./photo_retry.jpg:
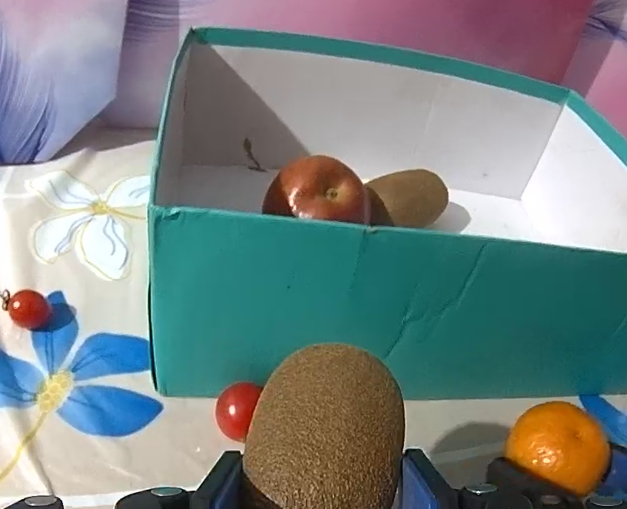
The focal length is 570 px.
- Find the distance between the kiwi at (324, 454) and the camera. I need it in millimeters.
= 125
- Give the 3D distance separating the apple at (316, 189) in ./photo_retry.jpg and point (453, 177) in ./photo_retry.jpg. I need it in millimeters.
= 165
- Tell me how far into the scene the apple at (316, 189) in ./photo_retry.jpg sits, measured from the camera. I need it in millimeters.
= 321
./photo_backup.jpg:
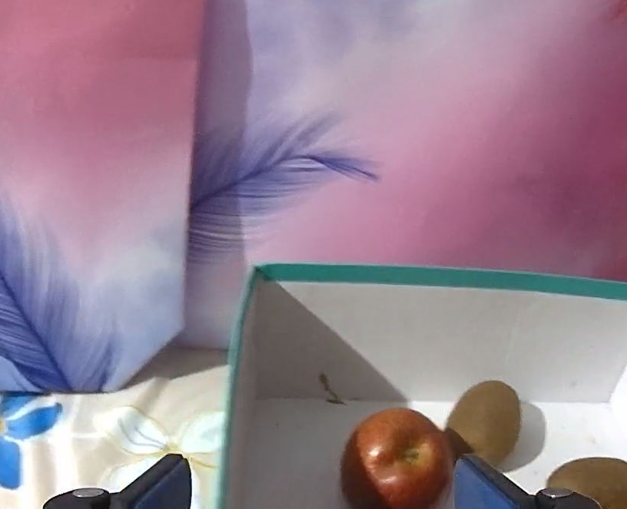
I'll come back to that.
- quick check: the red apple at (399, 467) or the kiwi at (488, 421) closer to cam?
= red apple
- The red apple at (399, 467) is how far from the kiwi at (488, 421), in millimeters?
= 78
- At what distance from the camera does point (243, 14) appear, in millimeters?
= 345
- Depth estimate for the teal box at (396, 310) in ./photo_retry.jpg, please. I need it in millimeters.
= 234
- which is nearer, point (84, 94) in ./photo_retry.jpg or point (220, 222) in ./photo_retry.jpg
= point (220, 222) in ./photo_retry.jpg
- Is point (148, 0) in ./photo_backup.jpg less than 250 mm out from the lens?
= No
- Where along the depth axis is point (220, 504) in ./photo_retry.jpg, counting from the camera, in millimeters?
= 103
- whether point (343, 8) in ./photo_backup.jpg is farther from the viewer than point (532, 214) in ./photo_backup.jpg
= No
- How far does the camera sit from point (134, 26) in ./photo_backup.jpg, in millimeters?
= 321
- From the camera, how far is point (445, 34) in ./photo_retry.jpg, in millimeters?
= 429
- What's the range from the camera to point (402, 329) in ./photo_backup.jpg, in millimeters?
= 366
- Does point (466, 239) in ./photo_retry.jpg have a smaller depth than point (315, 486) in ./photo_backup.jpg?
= Yes
